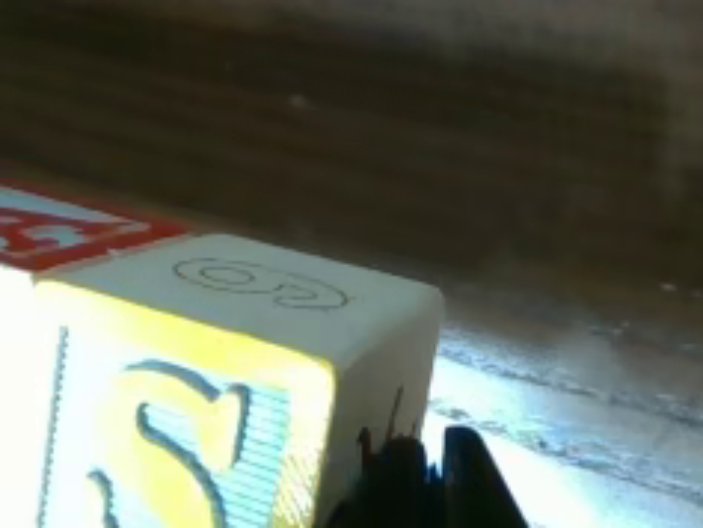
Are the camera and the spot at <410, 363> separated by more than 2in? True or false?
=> True.
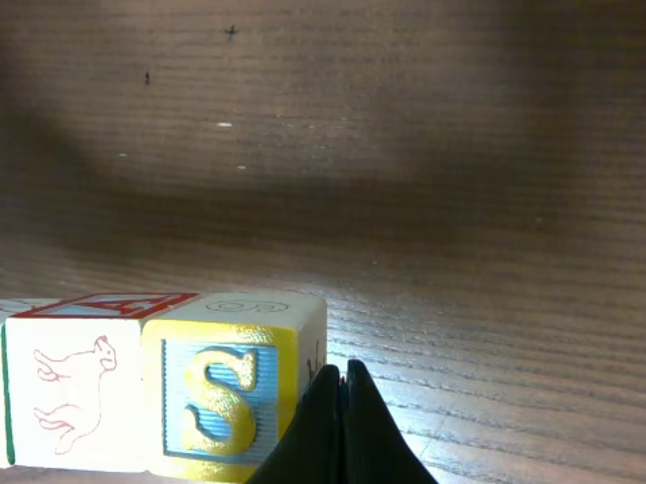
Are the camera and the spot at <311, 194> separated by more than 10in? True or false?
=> False.
